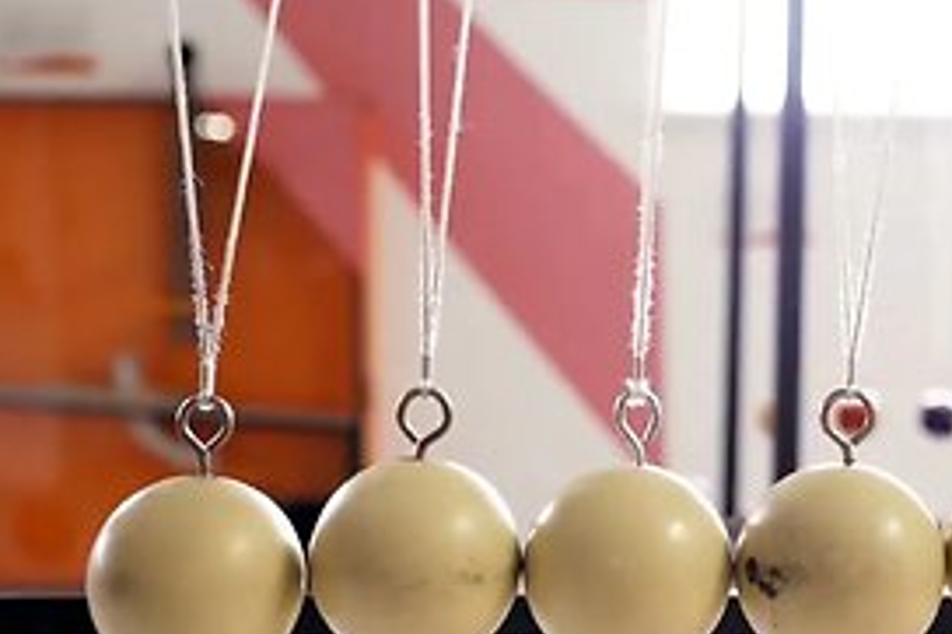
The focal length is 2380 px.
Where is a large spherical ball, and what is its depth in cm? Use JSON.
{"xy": [197, 579], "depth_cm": 64.3}
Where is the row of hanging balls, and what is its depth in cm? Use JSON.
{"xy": [624, 569], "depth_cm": 65.2}
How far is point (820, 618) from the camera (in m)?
0.668
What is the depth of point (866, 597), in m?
0.662
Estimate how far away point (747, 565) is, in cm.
67.8
